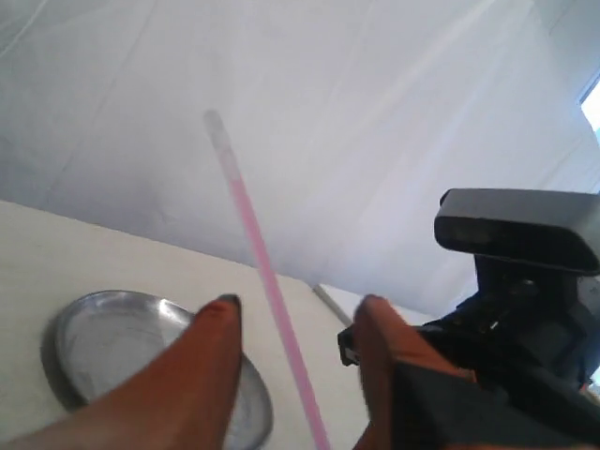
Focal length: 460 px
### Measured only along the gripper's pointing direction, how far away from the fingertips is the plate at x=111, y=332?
Close to 31.2 cm.

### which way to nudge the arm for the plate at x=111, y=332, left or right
Left, judging by the image.

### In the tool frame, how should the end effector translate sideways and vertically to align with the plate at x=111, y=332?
The gripper should go 20.0 cm to the left and 22.7 cm down.

